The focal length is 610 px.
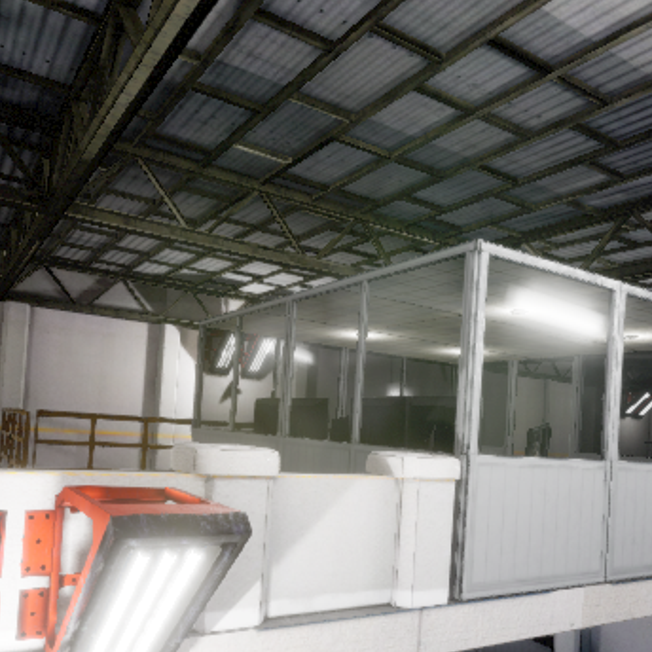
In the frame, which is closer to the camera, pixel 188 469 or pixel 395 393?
pixel 188 469

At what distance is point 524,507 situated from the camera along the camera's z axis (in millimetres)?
5338

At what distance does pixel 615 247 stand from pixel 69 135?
373 inches

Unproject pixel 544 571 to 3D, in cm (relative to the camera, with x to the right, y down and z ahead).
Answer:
(199, 226, 542)

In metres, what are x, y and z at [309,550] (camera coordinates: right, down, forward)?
(-0.12, 1.63, 4.18)

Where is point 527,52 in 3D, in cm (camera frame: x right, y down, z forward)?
(185, -248, 622)

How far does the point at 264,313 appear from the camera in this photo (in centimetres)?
874

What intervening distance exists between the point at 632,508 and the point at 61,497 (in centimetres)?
563

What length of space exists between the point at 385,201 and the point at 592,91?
3.63 metres

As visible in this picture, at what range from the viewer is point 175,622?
285 cm

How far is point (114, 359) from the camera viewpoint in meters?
15.3

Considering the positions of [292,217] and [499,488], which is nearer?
[499,488]

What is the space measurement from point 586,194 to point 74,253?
34.8ft

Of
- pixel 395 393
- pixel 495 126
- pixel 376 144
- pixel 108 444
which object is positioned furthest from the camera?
pixel 395 393

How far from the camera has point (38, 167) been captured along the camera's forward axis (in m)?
8.85

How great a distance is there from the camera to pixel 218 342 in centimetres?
1700

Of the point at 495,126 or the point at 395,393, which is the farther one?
the point at 395,393

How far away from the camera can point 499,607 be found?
503cm

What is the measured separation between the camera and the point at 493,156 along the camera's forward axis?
8.21 metres

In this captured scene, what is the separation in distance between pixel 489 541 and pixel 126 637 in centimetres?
331

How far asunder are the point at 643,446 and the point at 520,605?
26.7 m

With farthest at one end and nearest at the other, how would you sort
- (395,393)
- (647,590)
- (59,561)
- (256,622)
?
(395,393) → (647,590) → (256,622) → (59,561)

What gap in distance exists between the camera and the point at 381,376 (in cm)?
2018
